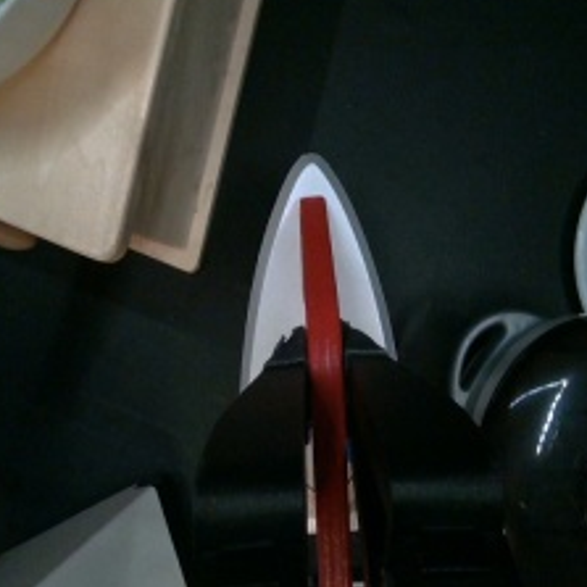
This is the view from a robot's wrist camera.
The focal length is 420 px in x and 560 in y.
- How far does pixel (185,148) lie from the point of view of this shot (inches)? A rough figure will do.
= 8
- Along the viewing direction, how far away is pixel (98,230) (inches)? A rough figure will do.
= 5
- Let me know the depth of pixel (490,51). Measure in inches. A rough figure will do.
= 9
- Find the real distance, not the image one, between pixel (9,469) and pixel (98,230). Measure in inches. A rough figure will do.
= 7
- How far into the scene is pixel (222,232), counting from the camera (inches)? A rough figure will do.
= 9
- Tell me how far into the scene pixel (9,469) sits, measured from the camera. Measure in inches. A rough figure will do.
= 10
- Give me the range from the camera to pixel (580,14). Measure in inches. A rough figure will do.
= 9
